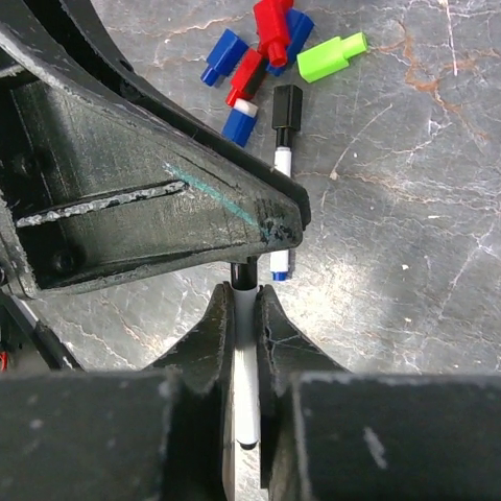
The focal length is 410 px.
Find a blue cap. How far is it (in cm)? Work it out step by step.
Position in the image: (228, 51)
Opposite edges: (206, 84), (238, 37)
Span in pixels = √((238 − 206)² + (84 − 37)²) = 57 px
Physical span ≈ 3.3 cm
Distance = focal length × physical span ÷ span in pixels = 410 × 3.3 ÷ 57 = 23.7 cm
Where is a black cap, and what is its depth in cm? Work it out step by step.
Position in the image: (288, 96)
Opposite edges: (285, 146), (288, 84)
Span in pixels = √((288 − 285)² + (146 − 84)²) = 62 px
Physical span ≈ 3.2 cm
Distance = focal length × physical span ÷ span in pixels = 410 × 3.2 ÷ 62 = 21.2 cm
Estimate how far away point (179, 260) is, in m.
0.12
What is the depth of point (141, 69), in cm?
29.3
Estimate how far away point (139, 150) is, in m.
0.11
